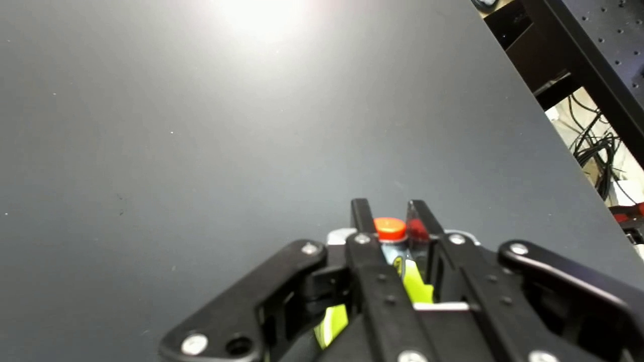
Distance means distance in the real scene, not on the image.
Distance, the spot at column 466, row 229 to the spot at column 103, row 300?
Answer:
The distance is about 320 mm.
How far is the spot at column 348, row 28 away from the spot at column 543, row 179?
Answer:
Straight line: 254 mm.
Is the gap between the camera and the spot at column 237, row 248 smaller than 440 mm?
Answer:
yes
